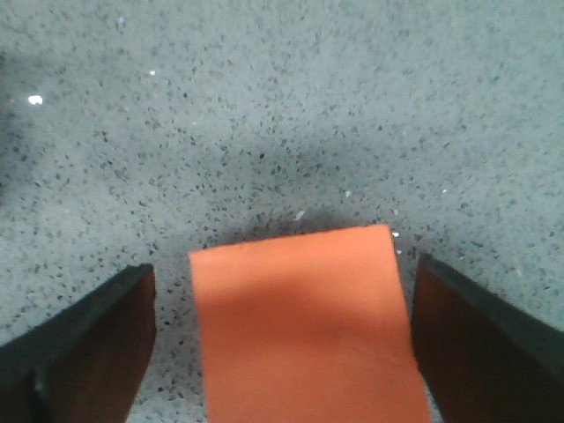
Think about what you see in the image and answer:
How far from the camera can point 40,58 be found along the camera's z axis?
19.9 cm

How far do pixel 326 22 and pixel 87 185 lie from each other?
13.9 cm

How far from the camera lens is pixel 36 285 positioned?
170mm

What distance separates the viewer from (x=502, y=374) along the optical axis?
77 mm

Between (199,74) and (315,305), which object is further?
(199,74)

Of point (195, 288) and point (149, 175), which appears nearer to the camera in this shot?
point (195, 288)

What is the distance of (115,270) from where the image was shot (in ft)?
0.574

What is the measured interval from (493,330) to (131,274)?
7.9 centimetres

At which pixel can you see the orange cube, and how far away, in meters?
(304,327), 0.118 meters

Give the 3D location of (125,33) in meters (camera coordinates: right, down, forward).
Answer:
(-0.075, -0.076, 0.208)

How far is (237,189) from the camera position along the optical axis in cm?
19.1

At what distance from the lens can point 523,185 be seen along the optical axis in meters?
0.206

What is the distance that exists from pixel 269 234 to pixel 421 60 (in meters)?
0.120

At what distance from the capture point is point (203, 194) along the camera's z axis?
0.188 meters

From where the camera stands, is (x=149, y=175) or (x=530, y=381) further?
(x=149, y=175)

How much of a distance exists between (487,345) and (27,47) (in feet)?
0.713

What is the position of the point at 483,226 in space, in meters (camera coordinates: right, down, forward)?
(0.091, 0.016, 0.198)

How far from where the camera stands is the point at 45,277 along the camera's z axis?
0.171 m
